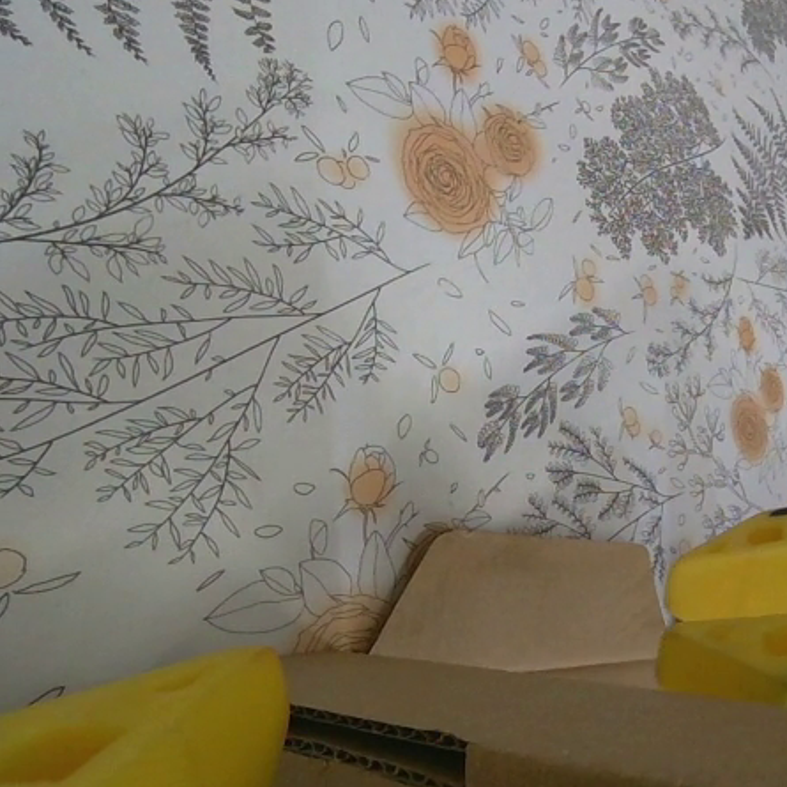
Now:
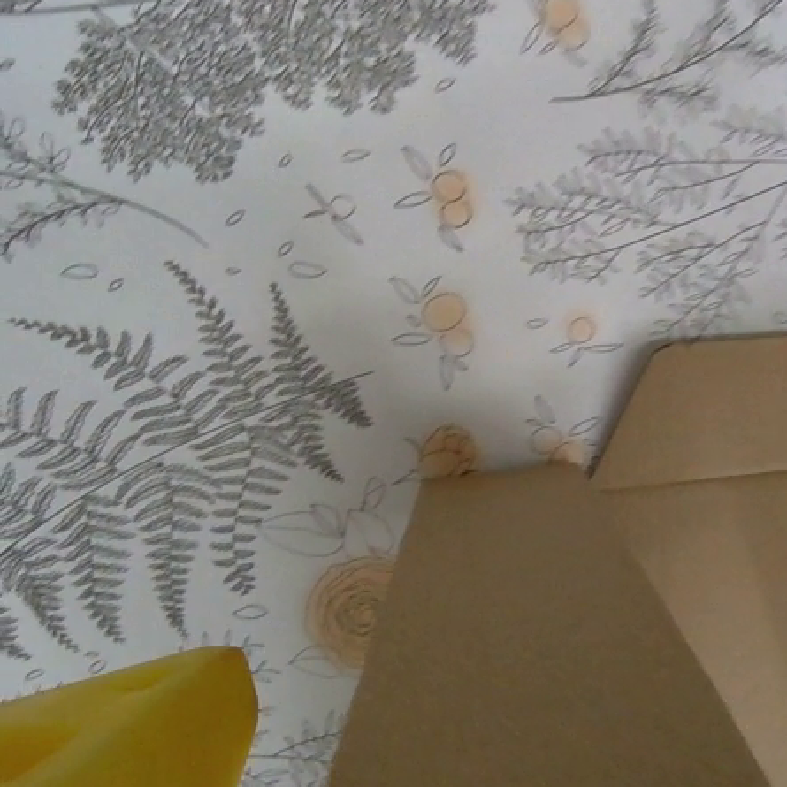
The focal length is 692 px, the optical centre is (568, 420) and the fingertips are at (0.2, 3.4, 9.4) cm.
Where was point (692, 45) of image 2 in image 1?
[113, 190]
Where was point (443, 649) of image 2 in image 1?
out of view
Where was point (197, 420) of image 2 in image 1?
out of view
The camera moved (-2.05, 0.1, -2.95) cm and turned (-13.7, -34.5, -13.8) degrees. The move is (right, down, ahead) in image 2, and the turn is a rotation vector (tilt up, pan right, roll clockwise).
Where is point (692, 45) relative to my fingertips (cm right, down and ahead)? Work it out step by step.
Match in image 1: (113, 190)
Lens distortion: small
Corrected for the turn = (113, 190) rotated by (13.7, 34.5, 13.8) degrees = (640, -13)
Parallax in y = -13 − 45 = -58 px
Pixels from centre = -13 − 420 = -433 px
Depth = (focal length × move down − pixels from centre × move ahead) / parallax = (692 × 0.1 − (-433) × (-2.95)) / (-58) = (69.2 − 1277.35) / (-58) = -1208.15 / (-58) = 20.8 cm
Right of the camera ≈ 3.8 cm
Down from the camera ≈ -11.4 cm
Offset = (right, down, depth) − fingertips = (3.8, -11.4, 20.8) − (0.2, 3.4, 9.4) = (3.6, -14.8, 11.4) cm
Would closing now pinch that exact spot? no
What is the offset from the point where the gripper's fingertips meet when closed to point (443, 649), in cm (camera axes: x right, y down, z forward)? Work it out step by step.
Match in image 1: out of view, so can't triangulate
Depth by eye ≈ 10.8 cm
Right of the camera = (x − centre x) × depth / focal length = (443 − 568) × 10.8 / 692 = -2.0 cm
Down from the camera = (y − centre y) × depth / focal length = (649 − 420) × 10.8 / 692 = 3.6 cm
Offset = (right, down, depth) − fingertips = (-2.0, 3.6, 10.8) − (0.2, 3.4, 9.4) = (-2.2, 0.2, 1.4) cm
Would closing now pinch that exact spot? maybe
